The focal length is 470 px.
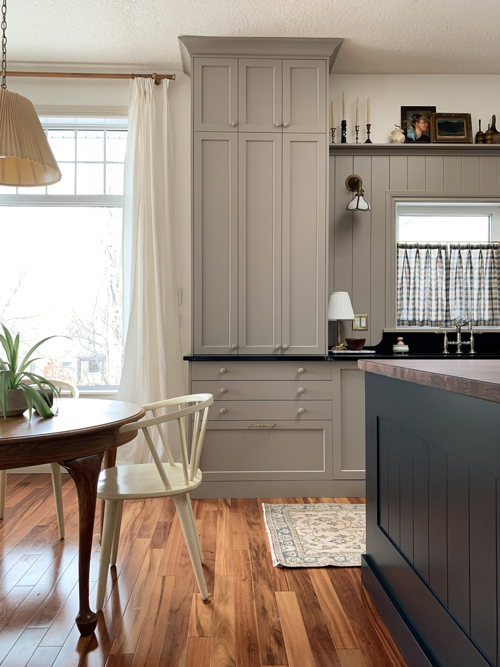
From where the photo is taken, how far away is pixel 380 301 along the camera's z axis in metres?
3.64

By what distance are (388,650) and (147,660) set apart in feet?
2.60

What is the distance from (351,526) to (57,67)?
151 inches

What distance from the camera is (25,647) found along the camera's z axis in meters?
1.58

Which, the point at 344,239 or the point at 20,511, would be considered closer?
the point at 20,511

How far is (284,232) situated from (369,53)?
4.81 ft

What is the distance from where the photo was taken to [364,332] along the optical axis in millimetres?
3648

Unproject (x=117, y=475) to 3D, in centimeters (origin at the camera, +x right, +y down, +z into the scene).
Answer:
(-56, 60, 199)

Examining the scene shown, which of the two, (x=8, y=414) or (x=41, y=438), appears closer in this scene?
(x=41, y=438)

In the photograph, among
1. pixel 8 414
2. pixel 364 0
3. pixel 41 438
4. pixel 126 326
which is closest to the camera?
pixel 41 438

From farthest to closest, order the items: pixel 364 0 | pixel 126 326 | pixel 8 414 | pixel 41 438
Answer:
pixel 126 326 → pixel 364 0 → pixel 8 414 → pixel 41 438

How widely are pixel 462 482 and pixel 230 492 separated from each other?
7.02ft

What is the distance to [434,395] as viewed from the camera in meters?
1.34

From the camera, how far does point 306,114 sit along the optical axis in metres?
3.22

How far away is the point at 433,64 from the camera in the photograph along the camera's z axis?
3535mm

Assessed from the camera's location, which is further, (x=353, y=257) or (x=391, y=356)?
(x=353, y=257)

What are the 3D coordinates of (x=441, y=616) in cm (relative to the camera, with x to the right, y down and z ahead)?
(52, 77, 128)

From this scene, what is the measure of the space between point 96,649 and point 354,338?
266 cm

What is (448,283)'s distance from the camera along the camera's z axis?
3.73 m

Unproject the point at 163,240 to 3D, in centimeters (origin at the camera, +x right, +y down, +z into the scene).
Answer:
(-65, -70, 354)

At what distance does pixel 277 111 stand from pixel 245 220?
77cm

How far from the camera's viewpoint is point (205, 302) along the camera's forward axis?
10.5 feet

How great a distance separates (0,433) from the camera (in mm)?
1558
